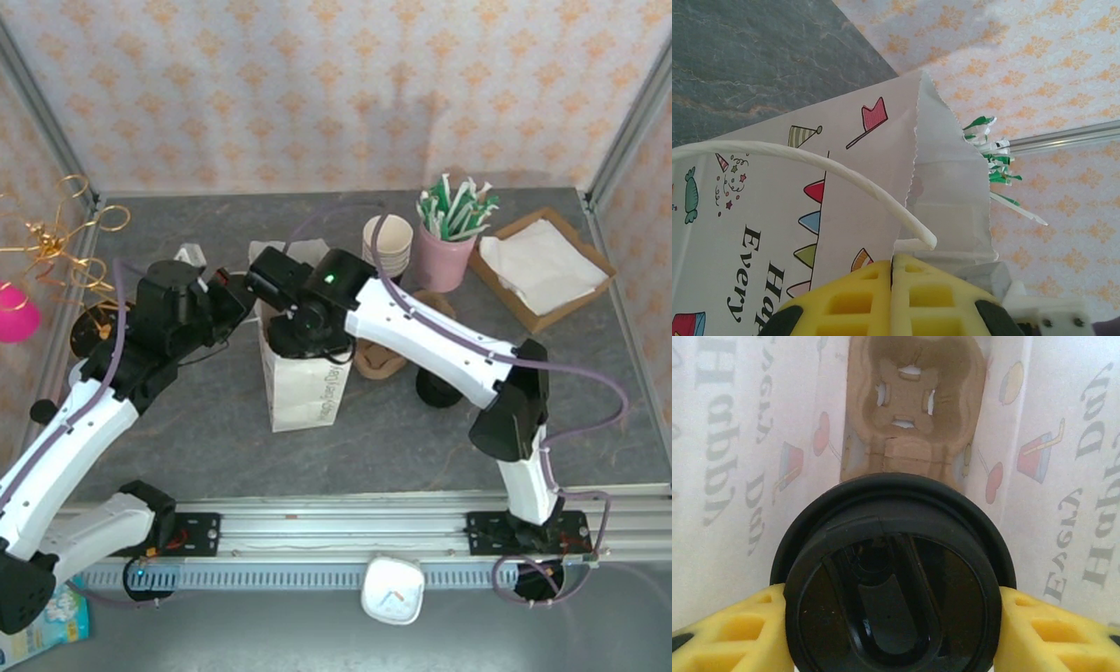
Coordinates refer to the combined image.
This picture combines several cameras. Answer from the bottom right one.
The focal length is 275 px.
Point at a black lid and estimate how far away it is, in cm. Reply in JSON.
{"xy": [892, 581], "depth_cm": 8.0}
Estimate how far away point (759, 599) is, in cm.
7.8
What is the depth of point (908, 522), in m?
0.077
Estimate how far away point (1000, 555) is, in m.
0.099
